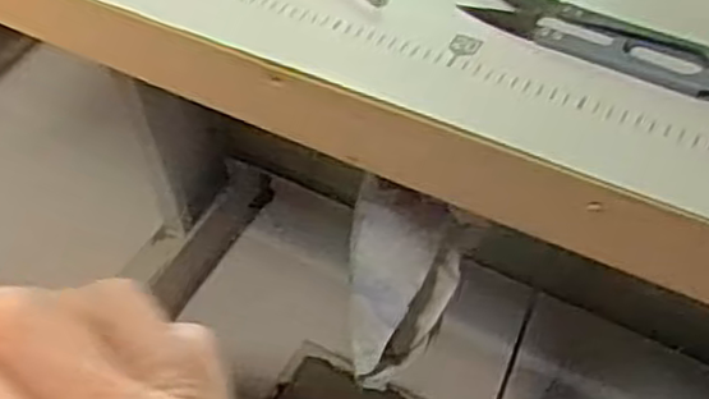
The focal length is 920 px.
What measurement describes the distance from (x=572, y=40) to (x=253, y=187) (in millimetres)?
893

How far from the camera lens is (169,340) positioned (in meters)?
0.188

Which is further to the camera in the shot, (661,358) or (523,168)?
(661,358)

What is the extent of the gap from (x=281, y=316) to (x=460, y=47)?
891mm

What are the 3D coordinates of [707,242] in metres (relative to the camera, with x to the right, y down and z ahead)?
(0.109, 0.013, 0.290)

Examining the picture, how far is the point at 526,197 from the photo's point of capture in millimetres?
320

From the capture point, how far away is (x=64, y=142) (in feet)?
4.696

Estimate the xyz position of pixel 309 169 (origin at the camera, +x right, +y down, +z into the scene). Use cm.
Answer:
(-5.3, -3.6, 109.9)

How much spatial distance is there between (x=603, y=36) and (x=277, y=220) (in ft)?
2.984

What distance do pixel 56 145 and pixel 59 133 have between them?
0.081 feet

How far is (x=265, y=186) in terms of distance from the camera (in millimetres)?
1224

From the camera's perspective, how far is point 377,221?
1.737ft

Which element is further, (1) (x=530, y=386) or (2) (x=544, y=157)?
(1) (x=530, y=386)

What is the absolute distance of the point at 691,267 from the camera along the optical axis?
29.7 centimetres

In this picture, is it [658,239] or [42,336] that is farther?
[658,239]

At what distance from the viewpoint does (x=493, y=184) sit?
1.071 feet

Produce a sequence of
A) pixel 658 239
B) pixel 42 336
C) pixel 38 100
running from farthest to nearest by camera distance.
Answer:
1. pixel 38 100
2. pixel 658 239
3. pixel 42 336

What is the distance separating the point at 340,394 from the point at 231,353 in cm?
25.0

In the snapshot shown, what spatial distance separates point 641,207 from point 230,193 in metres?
0.899

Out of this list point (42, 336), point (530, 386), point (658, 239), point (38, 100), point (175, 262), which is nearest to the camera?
point (42, 336)

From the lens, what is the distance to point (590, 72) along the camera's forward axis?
0.331 meters

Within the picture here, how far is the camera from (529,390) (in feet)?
3.344

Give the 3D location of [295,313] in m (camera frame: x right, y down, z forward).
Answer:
(-0.076, 0.149, 1.199)
